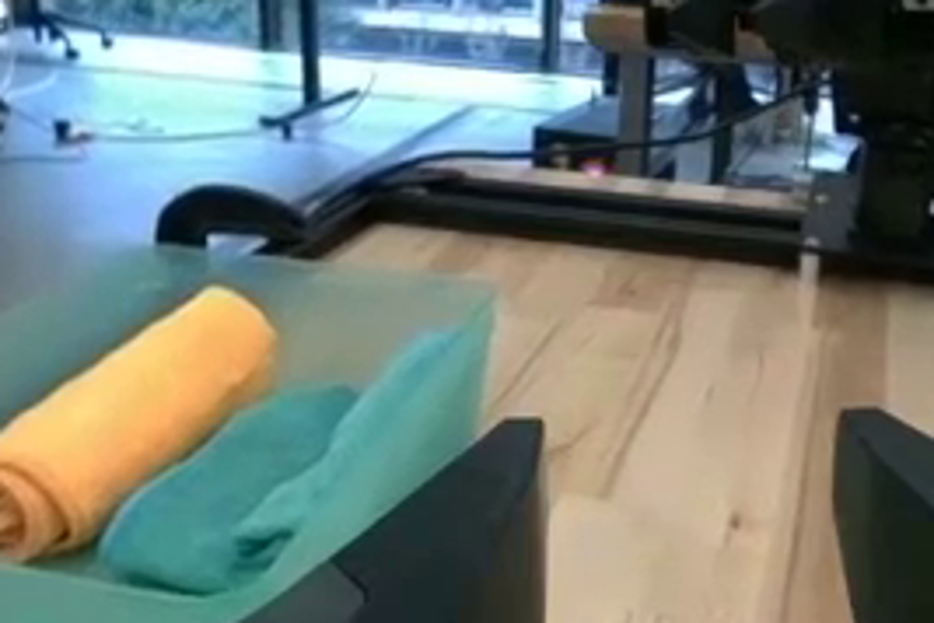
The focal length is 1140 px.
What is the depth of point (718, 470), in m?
0.444
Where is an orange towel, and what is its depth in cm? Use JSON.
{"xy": [29, 498], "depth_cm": 35.8}
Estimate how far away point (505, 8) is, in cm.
351.3
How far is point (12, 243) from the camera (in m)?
2.418
